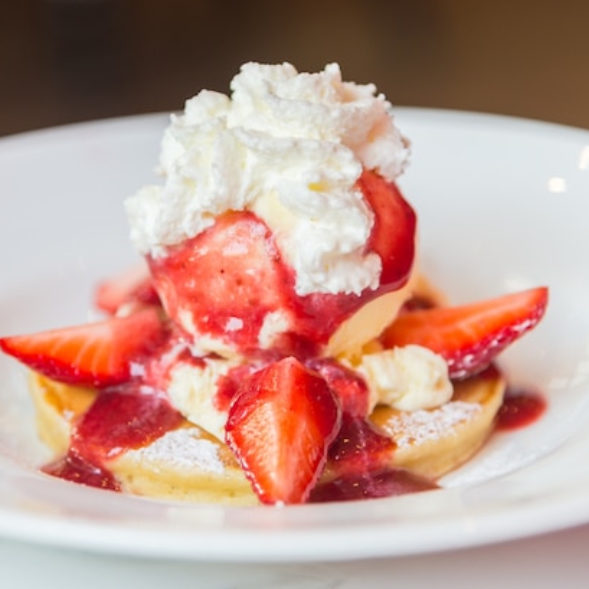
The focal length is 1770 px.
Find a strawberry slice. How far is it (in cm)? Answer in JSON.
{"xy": [470, 329], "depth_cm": 40.6}
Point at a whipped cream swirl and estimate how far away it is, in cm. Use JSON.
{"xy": [278, 172], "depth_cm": 38.2}
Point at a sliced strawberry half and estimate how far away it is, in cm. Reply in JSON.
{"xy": [90, 349], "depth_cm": 40.4}
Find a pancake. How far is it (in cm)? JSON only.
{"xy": [221, 468], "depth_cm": 37.6}
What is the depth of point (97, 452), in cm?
38.6
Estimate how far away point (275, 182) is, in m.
0.381
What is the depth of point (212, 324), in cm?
39.6
